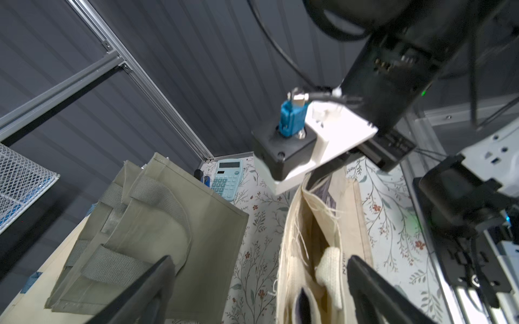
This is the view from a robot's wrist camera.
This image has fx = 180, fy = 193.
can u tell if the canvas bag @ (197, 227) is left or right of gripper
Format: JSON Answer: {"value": "left"}
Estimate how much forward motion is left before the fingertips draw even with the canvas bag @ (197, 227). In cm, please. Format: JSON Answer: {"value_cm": 23.3}
